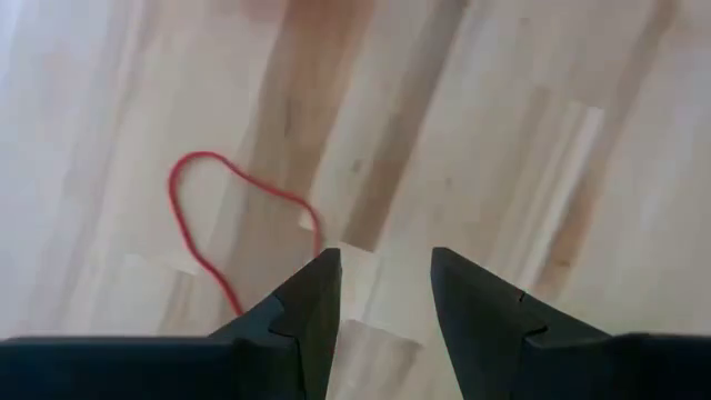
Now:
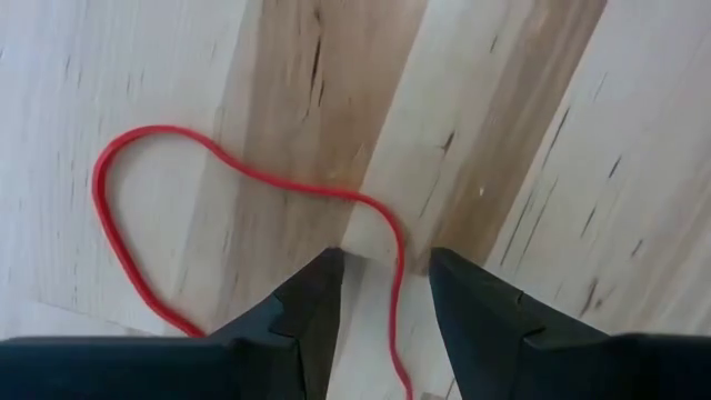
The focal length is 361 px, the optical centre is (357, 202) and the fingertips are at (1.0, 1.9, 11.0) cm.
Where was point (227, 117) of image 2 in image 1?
[241, 152]
